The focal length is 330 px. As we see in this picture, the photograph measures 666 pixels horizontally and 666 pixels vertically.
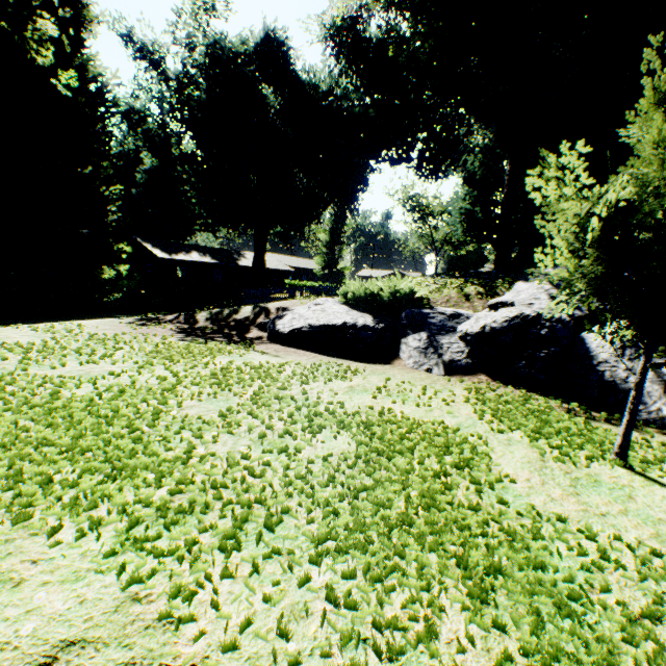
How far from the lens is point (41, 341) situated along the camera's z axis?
25.7 feet

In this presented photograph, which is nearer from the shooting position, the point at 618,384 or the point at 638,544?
the point at 638,544

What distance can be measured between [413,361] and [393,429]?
3920 mm

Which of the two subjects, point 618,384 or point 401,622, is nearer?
point 401,622

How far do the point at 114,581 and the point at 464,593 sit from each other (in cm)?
234

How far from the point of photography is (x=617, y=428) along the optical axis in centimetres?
557

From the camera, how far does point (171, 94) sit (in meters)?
33.1

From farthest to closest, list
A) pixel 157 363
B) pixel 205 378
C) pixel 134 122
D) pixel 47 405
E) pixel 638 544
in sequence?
1. pixel 134 122
2. pixel 157 363
3. pixel 205 378
4. pixel 47 405
5. pixel 638 544

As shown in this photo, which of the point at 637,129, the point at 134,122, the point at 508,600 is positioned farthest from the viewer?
the point at 134,122

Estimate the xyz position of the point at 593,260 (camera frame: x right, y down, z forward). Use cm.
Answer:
(286, -79, 365)

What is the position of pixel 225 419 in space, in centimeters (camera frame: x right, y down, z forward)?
(-148, 119, 457)

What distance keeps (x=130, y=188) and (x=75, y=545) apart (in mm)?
59971

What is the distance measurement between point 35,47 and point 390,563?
20.7m

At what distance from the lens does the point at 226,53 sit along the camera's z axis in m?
28.1

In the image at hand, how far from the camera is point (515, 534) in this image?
282 cm

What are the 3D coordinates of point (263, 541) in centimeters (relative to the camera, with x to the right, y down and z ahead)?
(-53, 161, 257)

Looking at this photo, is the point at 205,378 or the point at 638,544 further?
the point at 205,378

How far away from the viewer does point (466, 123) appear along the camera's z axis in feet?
66.7

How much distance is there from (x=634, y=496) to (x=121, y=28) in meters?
45.5

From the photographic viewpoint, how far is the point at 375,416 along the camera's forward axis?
5176 mm

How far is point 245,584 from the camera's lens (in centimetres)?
221

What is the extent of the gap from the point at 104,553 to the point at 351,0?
30405 mm

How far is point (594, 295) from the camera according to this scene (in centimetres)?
354
